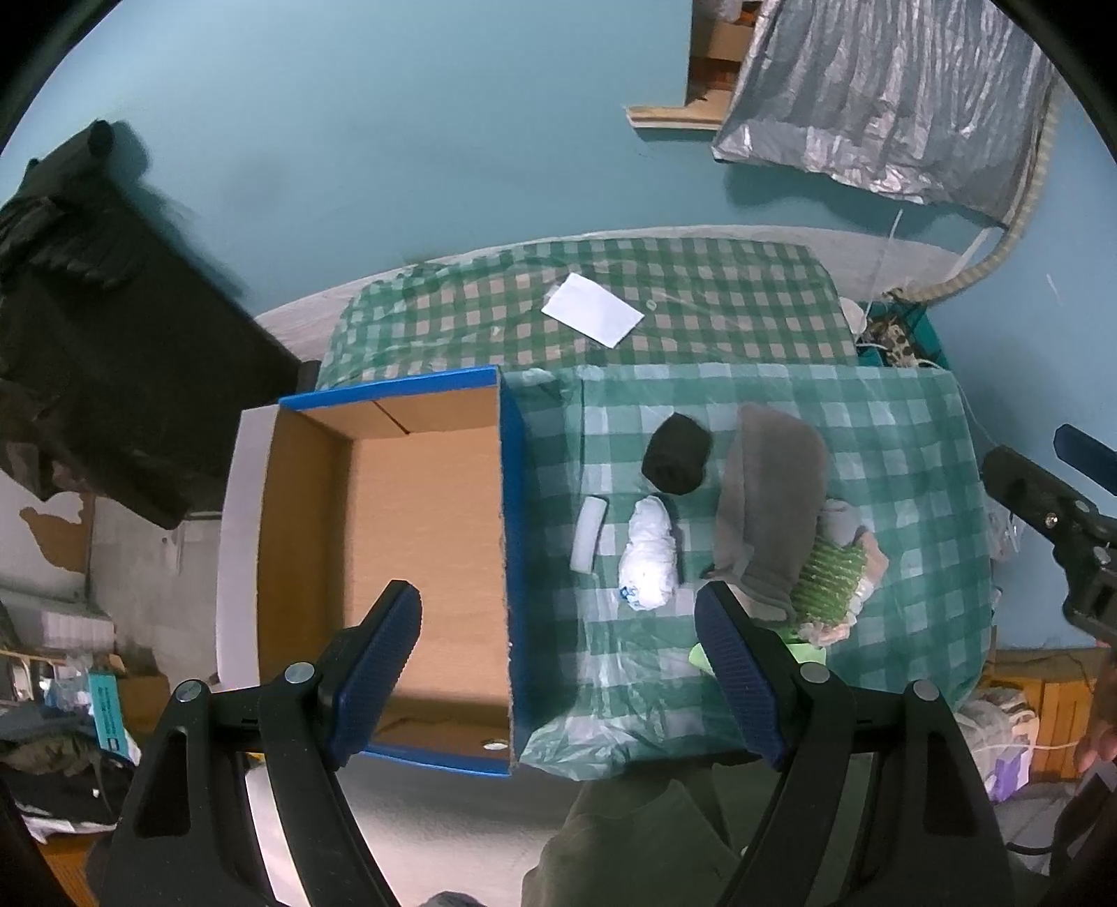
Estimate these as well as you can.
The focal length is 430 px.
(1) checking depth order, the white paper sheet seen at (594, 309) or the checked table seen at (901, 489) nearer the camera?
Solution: The checked table
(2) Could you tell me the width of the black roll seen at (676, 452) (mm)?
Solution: 56 millimeters
